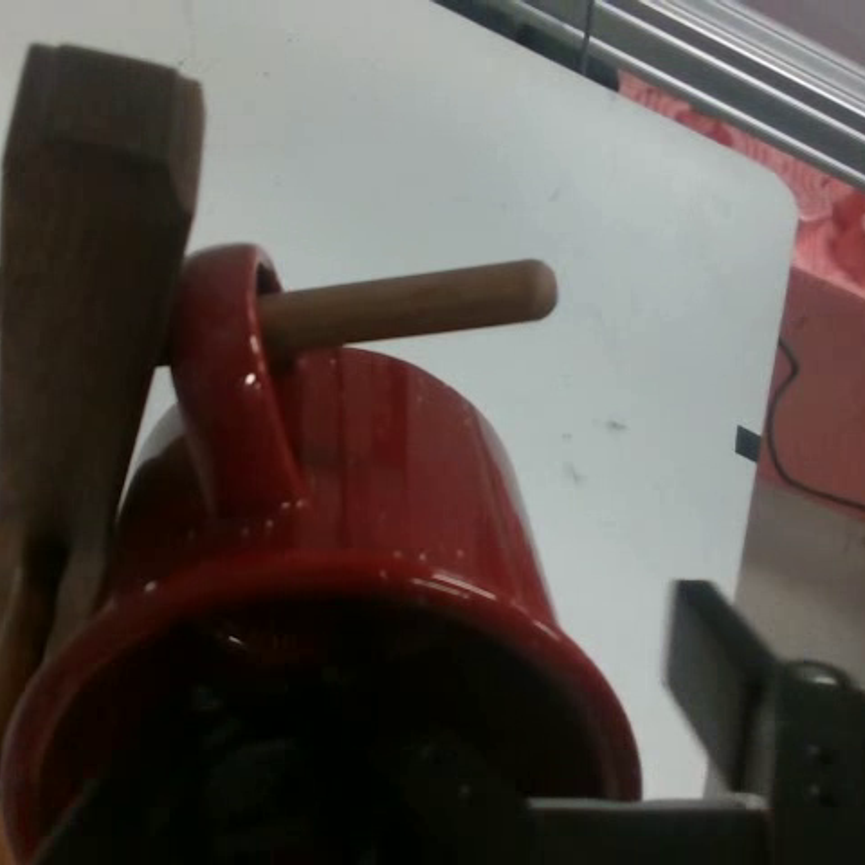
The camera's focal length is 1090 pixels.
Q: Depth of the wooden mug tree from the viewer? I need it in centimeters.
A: 13.8
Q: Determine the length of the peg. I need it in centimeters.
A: 4.1
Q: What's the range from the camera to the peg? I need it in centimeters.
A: 14.7
